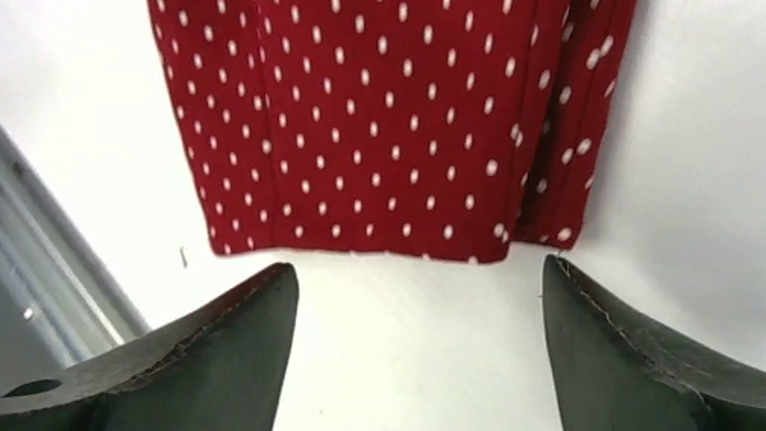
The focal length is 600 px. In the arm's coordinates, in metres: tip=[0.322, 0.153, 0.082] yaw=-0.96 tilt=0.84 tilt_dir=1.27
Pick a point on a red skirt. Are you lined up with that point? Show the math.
Red skirt: pixel (392, 9)
Going straight down, the gripper lands at: (527, 217)
Offset right in the image ~ -0.048 m
Offset up in the image ~ 0.066 m
Image right, in the arm's axes = (cos(yaw), sin(yaw)) = (cos(-0.96), sin(-0.96)) = (0.574, -0.819)
Image up, in the arm's axes = (-sin(yaw), cos(yaw)) = (0.819, 0.574)
Move = offset right * image right + offset up * image up = -0.048 * (0.574, -0.819) + 0.066 * (0.819, 0.574) = (0.027, 0.077) m
New position = tip + move = (0.322, 0.153) + (0.027, 0.077) = (0.349, 0.230) m
Distance to move = sqrt(0.027**2 + 0.077**2) = 0.082 m
Lined up (within 0.02 m)? 0.082 >= 0.02, so no
